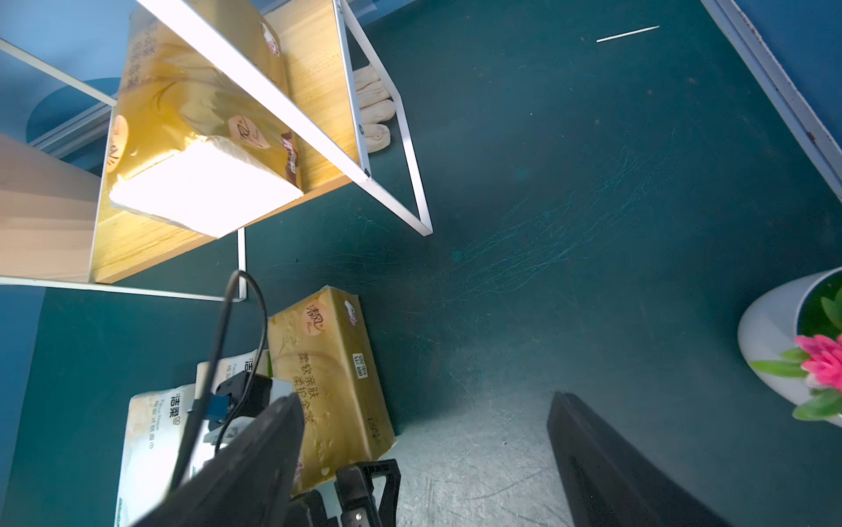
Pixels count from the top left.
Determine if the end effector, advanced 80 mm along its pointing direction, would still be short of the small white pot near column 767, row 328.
Yep.

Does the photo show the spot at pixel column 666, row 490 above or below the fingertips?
Below.

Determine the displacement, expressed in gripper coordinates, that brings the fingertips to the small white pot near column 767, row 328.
Right: 244 mm, down: 51 mm, forward: 103 mm.

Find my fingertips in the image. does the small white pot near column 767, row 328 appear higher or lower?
Higher.

